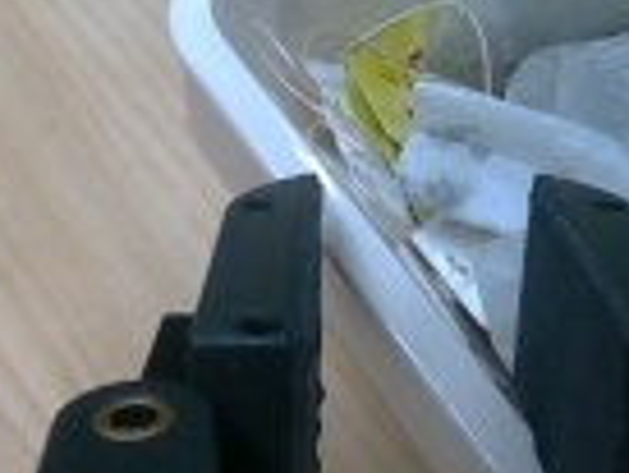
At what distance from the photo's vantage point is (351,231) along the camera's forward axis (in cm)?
11.9

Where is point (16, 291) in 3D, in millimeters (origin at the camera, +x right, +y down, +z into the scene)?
(-52, 10, 176)

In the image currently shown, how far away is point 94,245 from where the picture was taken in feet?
0.60

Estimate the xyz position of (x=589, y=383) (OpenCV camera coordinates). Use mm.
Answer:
(22, 12, 81)

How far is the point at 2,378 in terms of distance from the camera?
0.547ft

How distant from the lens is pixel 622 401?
75 mm

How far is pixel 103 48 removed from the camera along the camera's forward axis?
8.28 inches

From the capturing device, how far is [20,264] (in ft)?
0.59

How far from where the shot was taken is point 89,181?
0.625ft

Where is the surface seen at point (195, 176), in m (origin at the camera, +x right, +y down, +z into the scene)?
(-0.023, -0.012, 0.192)

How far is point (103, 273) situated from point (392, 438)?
0.194 ft

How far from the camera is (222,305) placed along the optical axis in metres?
0.08

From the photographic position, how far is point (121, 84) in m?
0.20

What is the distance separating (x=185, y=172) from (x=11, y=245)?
0.115ft

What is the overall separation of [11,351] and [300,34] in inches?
2.84
